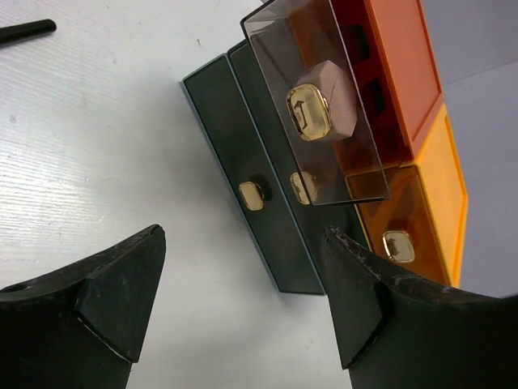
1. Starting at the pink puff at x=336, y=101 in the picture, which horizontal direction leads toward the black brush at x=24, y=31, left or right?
Left
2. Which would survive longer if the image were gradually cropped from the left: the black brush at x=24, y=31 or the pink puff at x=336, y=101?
The pink puff
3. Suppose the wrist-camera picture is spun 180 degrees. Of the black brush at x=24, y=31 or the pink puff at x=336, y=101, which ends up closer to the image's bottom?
The black brush
